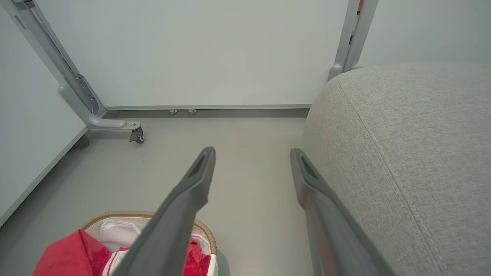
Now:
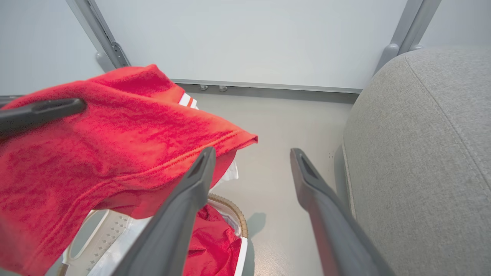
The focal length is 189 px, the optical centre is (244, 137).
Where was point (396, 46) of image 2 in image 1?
[339, 66]
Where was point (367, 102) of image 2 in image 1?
[312, 118]
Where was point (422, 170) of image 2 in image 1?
[351, 174]
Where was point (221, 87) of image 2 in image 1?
[190, 111]
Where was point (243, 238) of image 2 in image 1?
[212, 255]
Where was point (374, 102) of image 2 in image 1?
[317, 118]
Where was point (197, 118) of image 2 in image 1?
moved
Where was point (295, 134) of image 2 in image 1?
[262, 149]
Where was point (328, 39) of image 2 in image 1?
[281, 63]
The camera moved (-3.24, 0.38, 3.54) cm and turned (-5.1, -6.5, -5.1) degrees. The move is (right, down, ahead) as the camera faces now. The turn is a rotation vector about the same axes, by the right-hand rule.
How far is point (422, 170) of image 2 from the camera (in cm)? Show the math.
Match in image 1: (351, 174)
Lens distortion: too large to triangulate
Depth ≈ 20.7 cm
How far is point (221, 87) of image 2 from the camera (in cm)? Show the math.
Match in image 1: (190, 111)
Lens distortion: small
Without the rotation = (190, 111) rotated by (5.1, 6.5, 5.1) degrees = (215, 91)
Parallax in x = 215 - 221 = -6 px, too small to triangulate
Depth ≈ 83.2 cm
